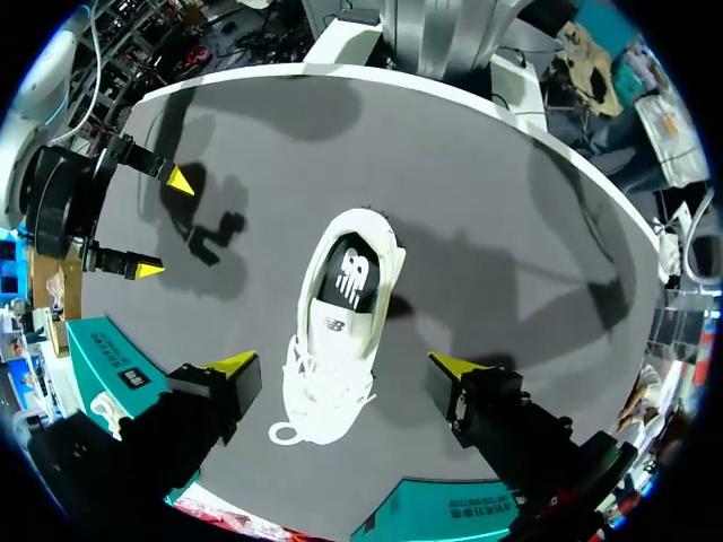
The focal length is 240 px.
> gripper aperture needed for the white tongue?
Roughly 2.1 inches
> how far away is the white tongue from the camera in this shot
Roughly 8.0 inches
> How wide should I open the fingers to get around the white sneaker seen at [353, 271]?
Roughly 2.9 inches
